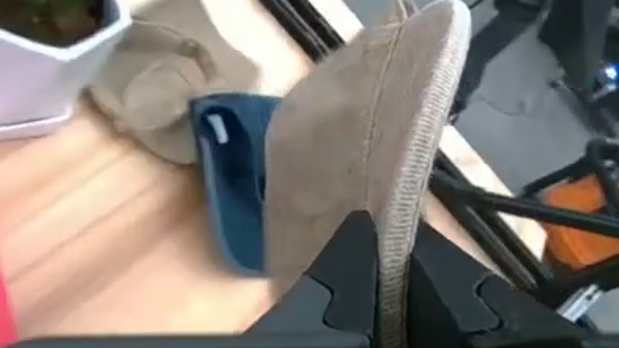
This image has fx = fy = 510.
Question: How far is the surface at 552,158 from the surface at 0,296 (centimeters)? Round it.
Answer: 333 cm

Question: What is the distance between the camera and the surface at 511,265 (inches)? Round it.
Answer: 31 in

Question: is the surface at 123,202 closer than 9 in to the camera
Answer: No

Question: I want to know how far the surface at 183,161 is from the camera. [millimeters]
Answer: 551 mm

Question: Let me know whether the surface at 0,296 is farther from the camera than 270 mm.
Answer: Yes

